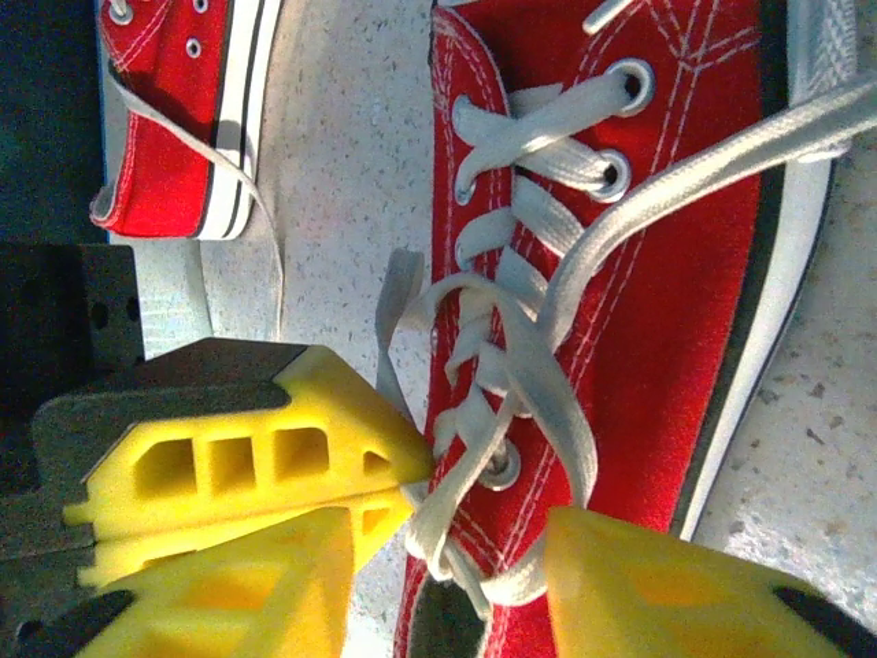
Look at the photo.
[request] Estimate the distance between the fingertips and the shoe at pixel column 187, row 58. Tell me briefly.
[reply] 10.0 inches.
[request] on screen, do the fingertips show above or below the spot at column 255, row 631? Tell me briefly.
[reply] The fingertips appear above the spot at column 255, row 631 in the shot.
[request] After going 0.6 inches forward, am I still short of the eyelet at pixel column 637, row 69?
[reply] Yes.
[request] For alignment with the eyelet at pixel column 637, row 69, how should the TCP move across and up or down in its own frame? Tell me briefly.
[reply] 1.3 inches to the right and 2.9 inches up.
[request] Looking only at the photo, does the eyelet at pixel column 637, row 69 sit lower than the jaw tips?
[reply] No.
